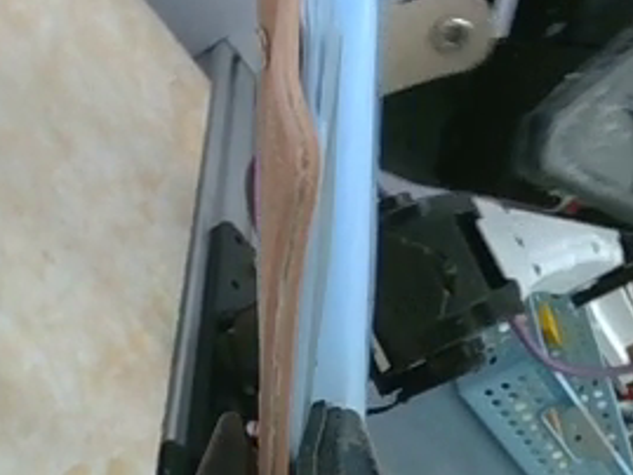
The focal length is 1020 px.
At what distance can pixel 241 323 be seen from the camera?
0.520 metres

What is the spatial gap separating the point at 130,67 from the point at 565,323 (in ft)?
2.090

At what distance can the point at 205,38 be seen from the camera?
2.495 feet

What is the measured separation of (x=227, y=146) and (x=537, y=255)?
23.2 cm

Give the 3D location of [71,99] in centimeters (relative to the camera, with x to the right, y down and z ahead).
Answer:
(-12.6, -7.0, 52.3)

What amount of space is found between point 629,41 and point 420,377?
25.2 centimetres

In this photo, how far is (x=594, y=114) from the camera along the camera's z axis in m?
0.236

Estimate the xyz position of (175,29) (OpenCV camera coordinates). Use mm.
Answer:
(-104, -152, 754)

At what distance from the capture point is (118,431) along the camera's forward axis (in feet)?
1.389

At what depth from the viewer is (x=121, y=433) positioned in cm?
42.4

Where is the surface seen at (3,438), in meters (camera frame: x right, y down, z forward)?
(-0.113, 0.072, 0.359)

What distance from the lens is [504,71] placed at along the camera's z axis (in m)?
0.311

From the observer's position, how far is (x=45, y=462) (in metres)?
0.374

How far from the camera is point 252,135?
721 mm

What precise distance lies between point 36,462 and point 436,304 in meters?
0.185

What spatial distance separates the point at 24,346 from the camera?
0.395 meters

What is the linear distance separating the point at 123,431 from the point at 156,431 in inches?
0.97

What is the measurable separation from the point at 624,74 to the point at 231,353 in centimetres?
30.7
